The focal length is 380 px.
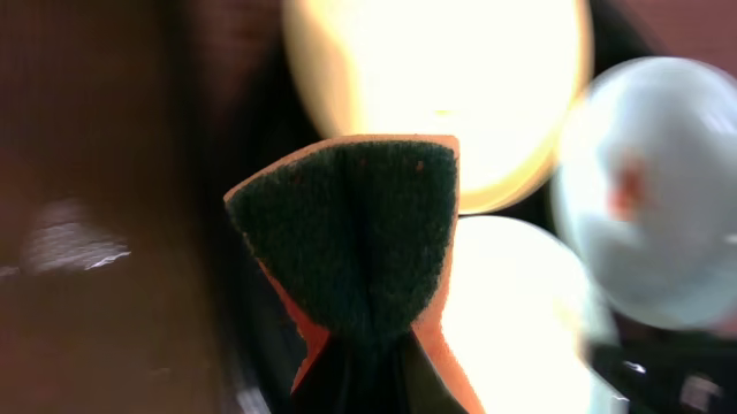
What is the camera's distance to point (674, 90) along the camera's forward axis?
0.874 feet

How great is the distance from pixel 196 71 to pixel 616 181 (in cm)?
28.0

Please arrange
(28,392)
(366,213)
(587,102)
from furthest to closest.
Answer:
1. (587,102)
2. (28,392)
3. (366,213)

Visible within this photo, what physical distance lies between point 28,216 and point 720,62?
20.12 inches

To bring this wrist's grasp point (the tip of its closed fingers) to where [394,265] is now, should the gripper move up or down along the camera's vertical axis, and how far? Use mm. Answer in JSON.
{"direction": "up", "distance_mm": 22}

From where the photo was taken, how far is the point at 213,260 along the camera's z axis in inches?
6.81

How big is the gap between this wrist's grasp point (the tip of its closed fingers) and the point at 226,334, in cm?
10.6

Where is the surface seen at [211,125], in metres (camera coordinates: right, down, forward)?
(-0.076, -0.039, 0.177)

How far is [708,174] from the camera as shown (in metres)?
0.283

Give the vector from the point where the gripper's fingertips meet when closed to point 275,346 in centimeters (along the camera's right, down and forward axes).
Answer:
(-4.6, 3.3, 8.4)

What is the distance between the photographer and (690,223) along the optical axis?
28.4 cm

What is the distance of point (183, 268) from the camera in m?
0.169

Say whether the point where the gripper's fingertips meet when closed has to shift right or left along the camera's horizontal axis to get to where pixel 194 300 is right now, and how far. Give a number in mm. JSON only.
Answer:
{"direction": "left", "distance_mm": 80}

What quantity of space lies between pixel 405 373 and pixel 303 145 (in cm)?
14.5

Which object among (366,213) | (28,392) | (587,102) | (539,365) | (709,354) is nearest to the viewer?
(366,213)

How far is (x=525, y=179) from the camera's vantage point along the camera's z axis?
0.234m

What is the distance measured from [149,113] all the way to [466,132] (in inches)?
6.52

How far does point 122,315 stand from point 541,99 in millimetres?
260

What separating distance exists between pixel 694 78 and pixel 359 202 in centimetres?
30.9

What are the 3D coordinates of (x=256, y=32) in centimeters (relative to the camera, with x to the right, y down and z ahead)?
(-5.9, -8.9, 18.9)

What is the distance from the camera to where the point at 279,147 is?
0.186 metres

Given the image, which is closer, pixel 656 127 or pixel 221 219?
pixel 221 219

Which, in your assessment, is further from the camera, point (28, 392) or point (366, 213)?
point (28, 392)

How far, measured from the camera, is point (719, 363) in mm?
181

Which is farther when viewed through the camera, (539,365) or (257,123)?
(539,365)

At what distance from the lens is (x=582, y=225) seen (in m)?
0.252

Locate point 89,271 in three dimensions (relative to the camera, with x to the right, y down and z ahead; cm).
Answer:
(-12.0, 2.7, 15.6)
